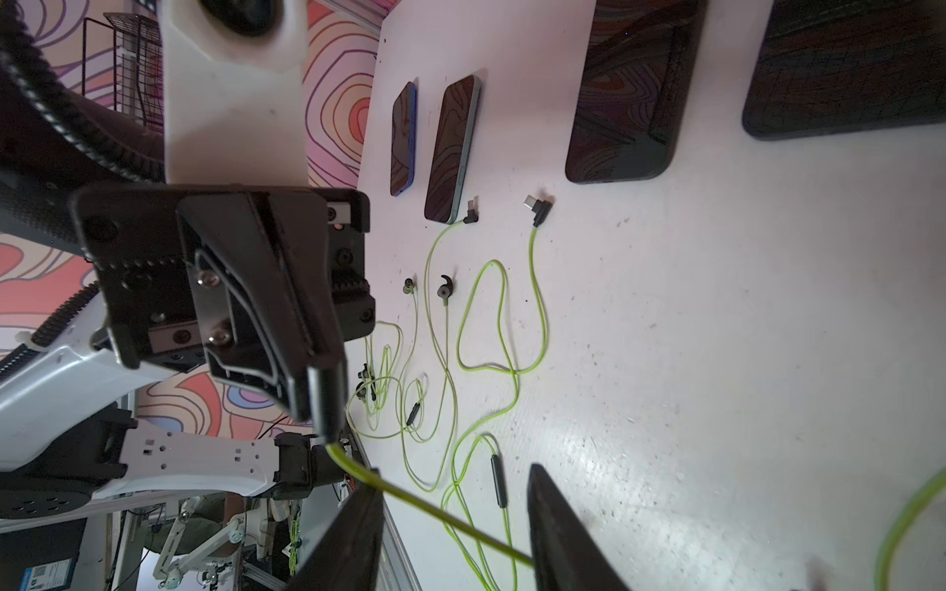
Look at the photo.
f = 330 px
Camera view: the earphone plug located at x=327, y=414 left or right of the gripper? left
